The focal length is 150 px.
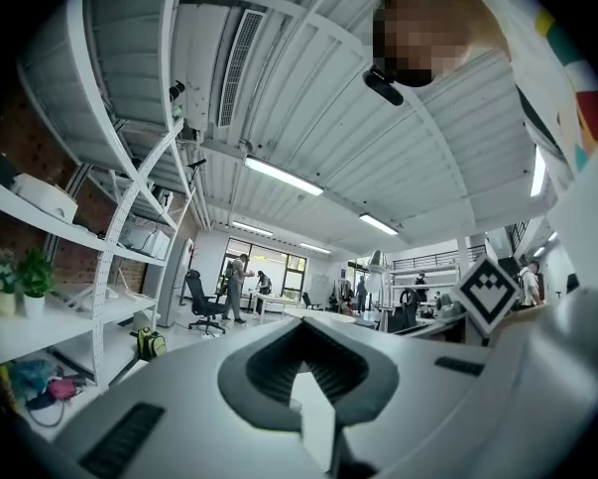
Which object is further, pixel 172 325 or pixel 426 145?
pixel 172 325

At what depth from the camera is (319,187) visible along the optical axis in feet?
6.97

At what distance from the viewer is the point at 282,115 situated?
1.48m

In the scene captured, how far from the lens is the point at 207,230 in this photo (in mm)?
4484

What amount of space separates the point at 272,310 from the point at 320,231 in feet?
10.75

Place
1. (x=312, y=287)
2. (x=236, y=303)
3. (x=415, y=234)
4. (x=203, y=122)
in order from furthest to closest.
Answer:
(x=312, y=287) → (x=415, y=234) → (x=236, y=303) → (x=203, y=122)

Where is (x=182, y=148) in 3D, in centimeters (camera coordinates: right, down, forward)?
(-152.4, -120.9, 151.9)

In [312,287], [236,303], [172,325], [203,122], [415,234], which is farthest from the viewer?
[312,287]

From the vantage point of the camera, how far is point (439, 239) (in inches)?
121.81

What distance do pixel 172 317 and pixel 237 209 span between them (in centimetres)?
275.7

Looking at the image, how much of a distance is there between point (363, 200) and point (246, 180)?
230.2 centimetres

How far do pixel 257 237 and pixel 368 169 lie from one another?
391.5cm

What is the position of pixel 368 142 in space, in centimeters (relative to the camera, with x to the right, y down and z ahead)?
(87.6, -124.9, 162.0)

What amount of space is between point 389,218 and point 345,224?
3.547 ft

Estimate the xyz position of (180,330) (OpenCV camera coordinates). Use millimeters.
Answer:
(-1856, 1410, 1762)

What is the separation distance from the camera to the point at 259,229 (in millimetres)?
4171

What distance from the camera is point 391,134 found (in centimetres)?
142.8

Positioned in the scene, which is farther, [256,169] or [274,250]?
[274,250]

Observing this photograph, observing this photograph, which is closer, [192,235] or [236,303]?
[236,303]

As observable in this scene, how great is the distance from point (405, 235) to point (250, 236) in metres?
4.78

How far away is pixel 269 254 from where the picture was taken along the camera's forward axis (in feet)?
15.98

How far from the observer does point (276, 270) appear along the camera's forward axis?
15.752 ft

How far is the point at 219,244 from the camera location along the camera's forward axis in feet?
15.40
